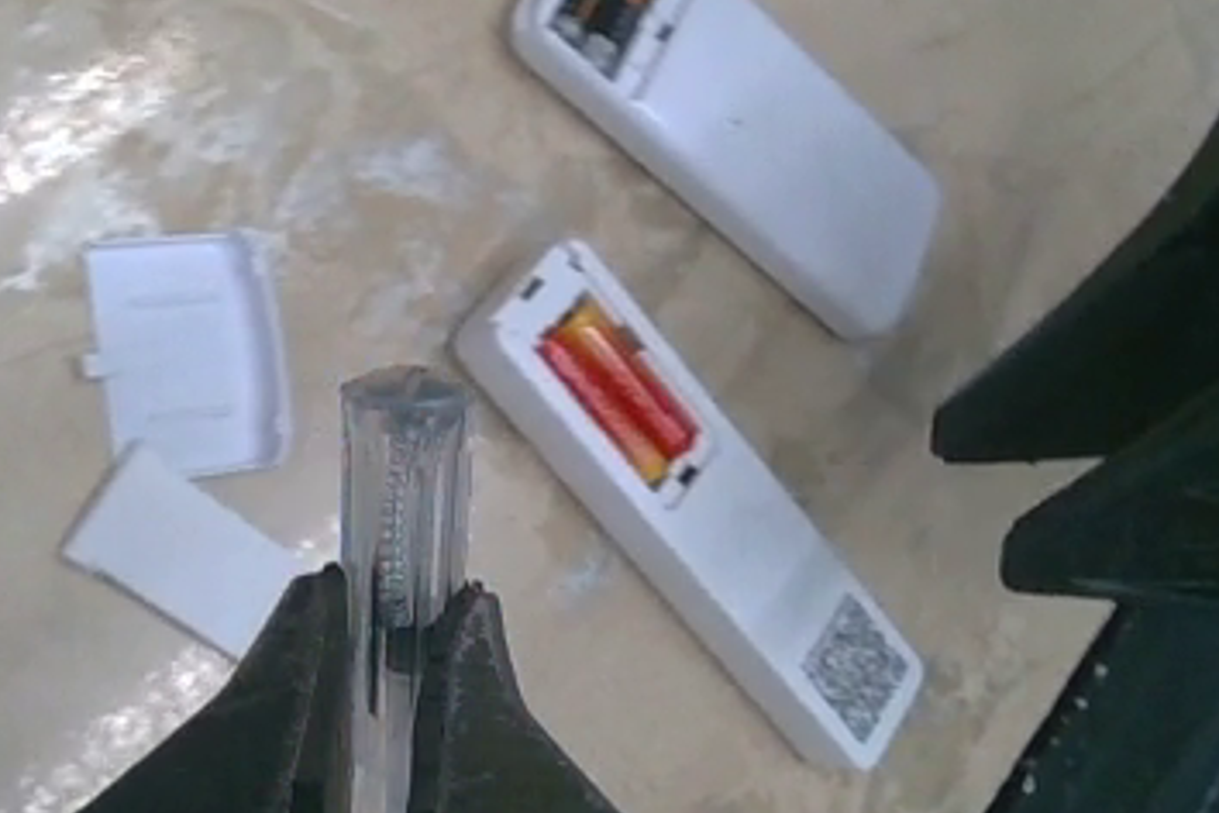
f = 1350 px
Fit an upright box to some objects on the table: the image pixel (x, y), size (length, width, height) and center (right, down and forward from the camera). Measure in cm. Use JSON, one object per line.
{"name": "white remote control", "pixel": [563, 349], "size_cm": [14.8, 3.9, 1.9], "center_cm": [1.9, 2.8, 32.4]}

